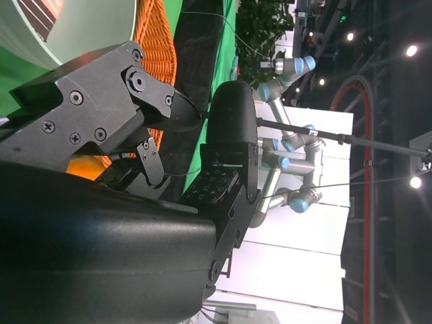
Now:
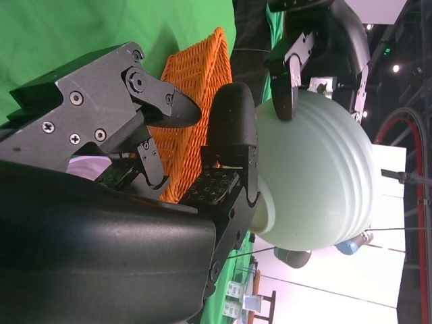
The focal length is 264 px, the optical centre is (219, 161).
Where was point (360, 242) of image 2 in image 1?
[310, 201]
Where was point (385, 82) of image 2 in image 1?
[341, 50]
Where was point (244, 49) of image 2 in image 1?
[196, 12]
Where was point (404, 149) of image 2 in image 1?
[352, 114]
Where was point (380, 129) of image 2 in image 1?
[335, 97]
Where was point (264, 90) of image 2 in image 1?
[216, 55]
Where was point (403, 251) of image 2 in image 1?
[348, 206]
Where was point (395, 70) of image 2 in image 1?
[349, 38]
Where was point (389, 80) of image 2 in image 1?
[344, 49]
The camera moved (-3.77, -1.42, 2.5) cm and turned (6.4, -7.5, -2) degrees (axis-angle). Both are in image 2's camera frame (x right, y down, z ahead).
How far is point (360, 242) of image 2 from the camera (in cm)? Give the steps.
In image 1: (310, 201)
Lens distortion: small
Corrected for the turn = (310, 201) rotated by (-6.4, 7.5, 2) degrees = (352, 239)
Disparity in x = 352 - 360 = -8 px, too small to triangulate
Depth by eye ~ 147.9 cm
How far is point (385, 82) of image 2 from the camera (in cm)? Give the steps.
In image 1: (341, 50)
Lens distortion: small
Corrected for the turn = (341, 50) rotated by (-6.4, 7.5, 2) degrees = (383, 82)
Disparity in x = 383 - 385 = -2 px, too small to triangulate
Depth by eye ~ 481.2 cm
